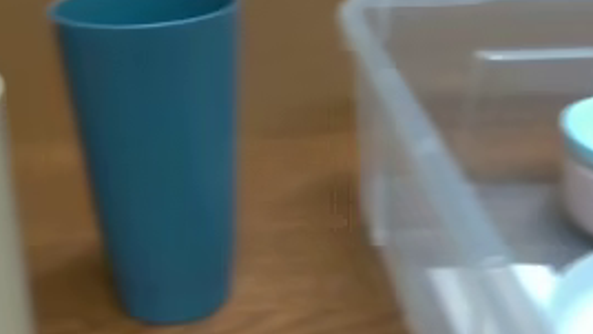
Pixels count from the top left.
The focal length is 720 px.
What's the range from the camera to the point at (352, 301)? Tell me briefly. 40.0 cm or so.
how much farther is the point at (40, 133) compared to the point at (149, 51)
Tell me briefly. About 29.8 cm.
quick check: the point at (403, 293) or the point at (1, 65) closer to cam? Tell me briefly. The point at (403, 293), by the look of it.
Quick one: depth of the point at (257, 293)? Tell me briefly. 40.9 cm or so.
What is the direct line distance between the point at (89, 284) and the point at (352, 301)? Tell me briefly. Looks like 15.5 cm.
Estimate the distance from the camera to the point at (89, 284). Answer in a sentence. It's roughly 41.6 cm from the lens.
Estimate the real-world distance between the point at (149, 51) and the point at (403, 293). Tell me briefly. About 18.5 cm, straight-line.
Estimate the real-world distance between the point at (257, 293) and the point at (1, 65). Tell me briefly. Straight line: 31.5 cm.
